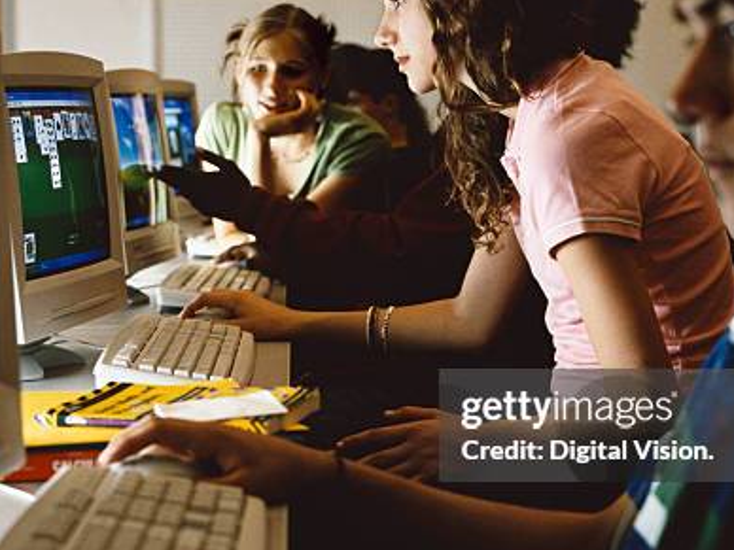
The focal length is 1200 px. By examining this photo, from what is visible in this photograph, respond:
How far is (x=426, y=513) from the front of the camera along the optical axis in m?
1.17

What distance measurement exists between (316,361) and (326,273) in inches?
24.3

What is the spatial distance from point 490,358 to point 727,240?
1.94 feet

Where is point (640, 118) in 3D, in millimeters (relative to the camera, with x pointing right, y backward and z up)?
(362, -1599, 208)

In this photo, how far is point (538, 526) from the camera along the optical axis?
118 centimetres

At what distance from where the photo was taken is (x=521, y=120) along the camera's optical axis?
1.73 metres

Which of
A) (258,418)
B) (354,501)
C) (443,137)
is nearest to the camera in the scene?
(354,501)

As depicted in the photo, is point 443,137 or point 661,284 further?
point 443,137

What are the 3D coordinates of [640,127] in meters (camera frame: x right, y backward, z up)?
(0.36, -1.58, 0.19)

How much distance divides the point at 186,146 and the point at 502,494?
2031 mm

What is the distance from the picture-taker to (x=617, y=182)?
60.1 inches

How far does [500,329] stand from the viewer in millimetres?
2143

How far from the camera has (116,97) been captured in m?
2.44

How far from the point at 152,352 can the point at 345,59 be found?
2764 mm

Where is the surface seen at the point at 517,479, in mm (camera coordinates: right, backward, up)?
(207, -1651, -281)

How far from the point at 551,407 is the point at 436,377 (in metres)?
0.66

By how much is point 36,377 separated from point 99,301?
208 mm

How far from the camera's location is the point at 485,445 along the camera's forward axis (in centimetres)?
160

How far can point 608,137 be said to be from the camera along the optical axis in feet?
5.10

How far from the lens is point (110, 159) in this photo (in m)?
2.05

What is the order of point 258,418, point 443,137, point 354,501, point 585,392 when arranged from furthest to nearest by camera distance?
point 443,137
point 585,392
point 258,418
point 354,501

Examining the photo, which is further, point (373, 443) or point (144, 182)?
point (144, 182)
